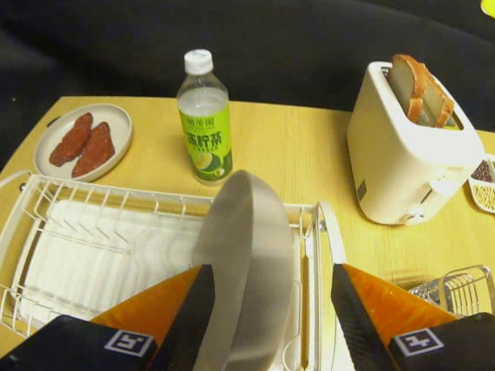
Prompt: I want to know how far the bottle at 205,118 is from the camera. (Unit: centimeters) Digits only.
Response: 28.1

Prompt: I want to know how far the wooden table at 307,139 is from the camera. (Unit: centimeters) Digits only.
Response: 45.1

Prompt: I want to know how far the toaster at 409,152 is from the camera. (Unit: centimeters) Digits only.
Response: 26.0

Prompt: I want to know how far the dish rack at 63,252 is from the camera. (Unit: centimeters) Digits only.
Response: 26.6

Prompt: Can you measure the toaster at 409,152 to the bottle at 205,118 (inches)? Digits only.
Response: 8.3

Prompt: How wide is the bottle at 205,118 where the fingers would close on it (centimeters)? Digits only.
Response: 5.3

